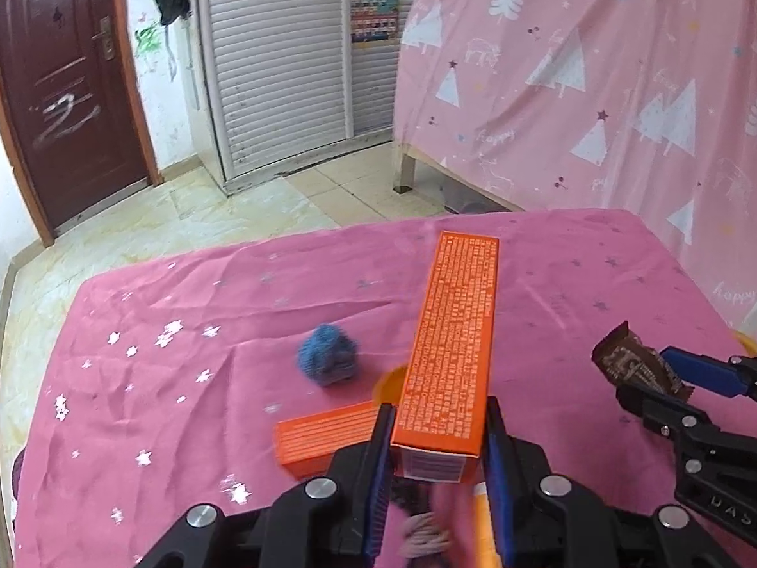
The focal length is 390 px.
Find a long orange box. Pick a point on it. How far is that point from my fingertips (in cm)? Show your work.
Where the fingertips would meet: at (436, 419), depth ≈ 13.1 cm
Long orange box: at (440, 416), depth ≈ 10.4 cm
Forward = object depth - fingertip depth = 10.4 - 13.1 = -2.7 cm
Right of the fingertips ≈ 0.1 cm
Down from the fingertips ≈ -0.8 cm
Total distance = sqrt(forward^2 + right^2 + down^2) = sqrt((-2.7)^2 + 0.1^2 + (-0.8)^2) = 2.8 cm
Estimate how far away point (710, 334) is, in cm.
27.9
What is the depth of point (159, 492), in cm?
16.2
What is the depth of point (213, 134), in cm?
149.6
